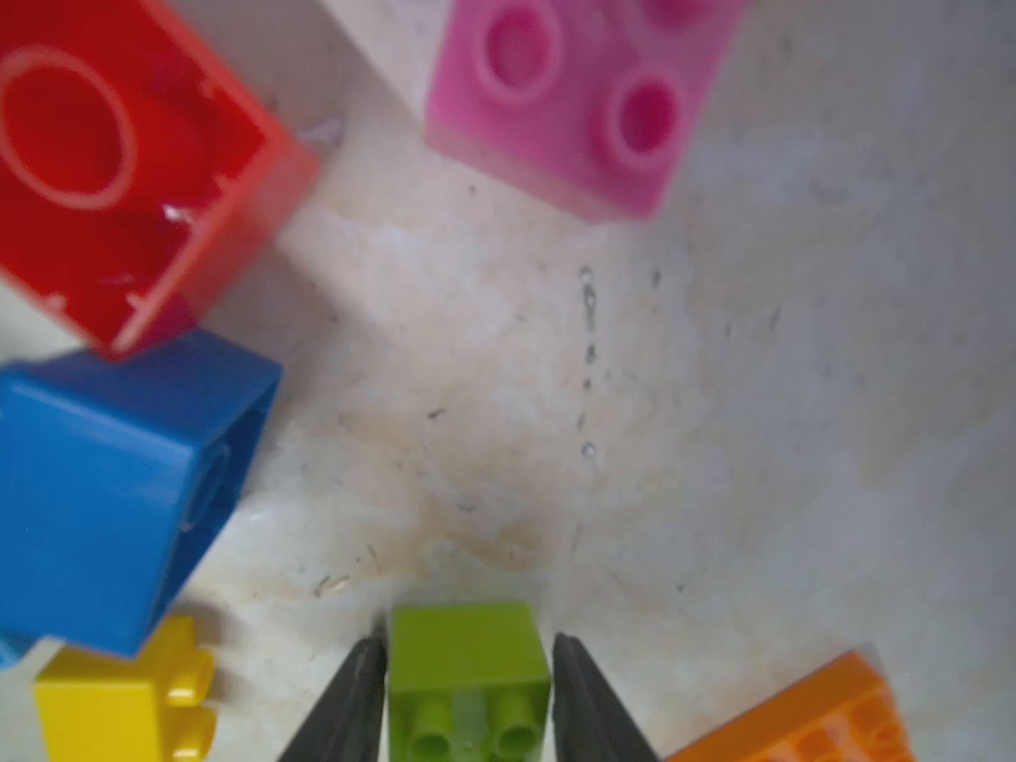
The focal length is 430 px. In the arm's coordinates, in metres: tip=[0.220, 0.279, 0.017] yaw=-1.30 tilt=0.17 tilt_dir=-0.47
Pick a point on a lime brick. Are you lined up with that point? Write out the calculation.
Lime brick: pixel (467, 665)
Spot straight below the gripper: (474, 648)
Error right in the picture: about -0.002 m
Error up in the picture: about 0.009 m (as if seen from straight overhead; perspective puts the point's pixel below the landing spot)
Picture right, in the arm's axes = (cos(yaw), sin(yaw)) = (cos(-1.30), sin(-1.30)) = (0.267, -0.964)
Picture up, in the arm's axes = (-sin(yaw), cos(yaw)) = (0.964, 0.267)
Move = error right * picture right + error up * picture up = -0.002 * (0.267, -0.964) + 0.009 * (0.964, 0.267) = (0.008, 0.004) m
Goal = tip + move = (0.220, 0.279) + (0.008, 0.004) = (0.228, 0.283) m
Length of the move = sqrt(0.008^2 + 0.004^2) = 0.009 m
Lined up (within 0.02 m)? 0.009 < 0.02, so yes
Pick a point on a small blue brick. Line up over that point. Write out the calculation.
Small blue brick: pixel (100, 488)
Spot straight below the gripper: (474, 648)
Error right in the picture: about -0.044 m
Error up in the picture: about 0.056 m
Picture right, in the arm's axes = (cos(yaw), sin(yaw)) = (cos(-1.30), sin(-1.30)) = (0.267, -0.964)
Picture up, in the arm's axes = (-sin(yaw), cos(yaw)) = (0.964, 0.267)
Move = error right * picture right + error up * picture up = -0.044 * (0.267, -0.964) + 0.056 * (0.964, 0.267) = (0.042, 0.057) m
Goal = tip + move = (0.220, 0.279) + (0.042, 0.057) = (0.262, 0.336) m
Length of the move = sqrt(0.042^2 + 0.057^2) = 0.071 m
Lined up already (within 0.02 m)? 0.071 >= 0.02, so no
